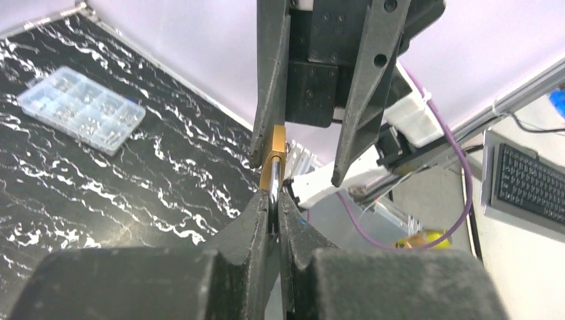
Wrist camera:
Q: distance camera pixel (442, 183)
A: Approximately 284.6 centimetres
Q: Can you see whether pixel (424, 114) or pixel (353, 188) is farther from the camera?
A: Pixel (353, 188)
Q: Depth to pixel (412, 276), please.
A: Approximately 3.1 centimetres
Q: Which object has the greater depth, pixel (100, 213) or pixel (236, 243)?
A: Pixel (100, 213)
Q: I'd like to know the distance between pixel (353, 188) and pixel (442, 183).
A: Approximately 236.8 centimetres
